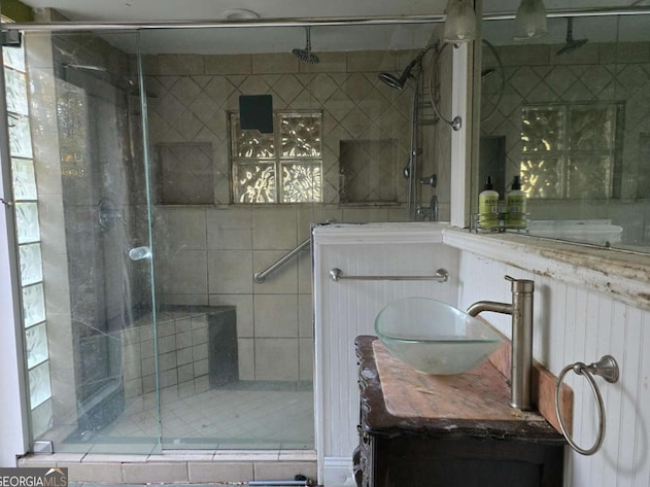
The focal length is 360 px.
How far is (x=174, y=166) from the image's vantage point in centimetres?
219

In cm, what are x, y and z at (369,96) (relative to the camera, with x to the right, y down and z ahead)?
(25, -85, 210)

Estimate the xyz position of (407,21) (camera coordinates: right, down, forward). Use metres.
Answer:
(0.33, -0.89, 1.47)

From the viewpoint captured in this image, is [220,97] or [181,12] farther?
[220,97]

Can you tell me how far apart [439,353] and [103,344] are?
1.73m

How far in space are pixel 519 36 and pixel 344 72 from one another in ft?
3.43

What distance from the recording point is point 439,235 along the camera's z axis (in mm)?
1392

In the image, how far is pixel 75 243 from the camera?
5.75 feet

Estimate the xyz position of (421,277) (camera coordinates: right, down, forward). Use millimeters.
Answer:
(377, 132, 1418)

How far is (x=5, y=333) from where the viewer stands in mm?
1527

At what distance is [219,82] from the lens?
2135mm

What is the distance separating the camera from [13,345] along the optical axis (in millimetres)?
1541

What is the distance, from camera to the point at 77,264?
1.76 m

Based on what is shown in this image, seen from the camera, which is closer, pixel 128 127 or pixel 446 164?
pixel 446 164

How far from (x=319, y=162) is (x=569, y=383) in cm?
178

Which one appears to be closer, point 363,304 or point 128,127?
point 363,304

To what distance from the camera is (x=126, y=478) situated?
155 cm

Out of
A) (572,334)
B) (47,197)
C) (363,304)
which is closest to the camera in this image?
(572,334)

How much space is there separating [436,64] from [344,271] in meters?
1.05

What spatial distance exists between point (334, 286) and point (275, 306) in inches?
35.7

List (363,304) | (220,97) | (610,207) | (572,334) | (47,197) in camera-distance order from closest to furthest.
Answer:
(572,334), (610,207), (363,304), (47,197), (220,97)

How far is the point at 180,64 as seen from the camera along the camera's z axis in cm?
211

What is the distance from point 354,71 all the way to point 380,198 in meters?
0.73
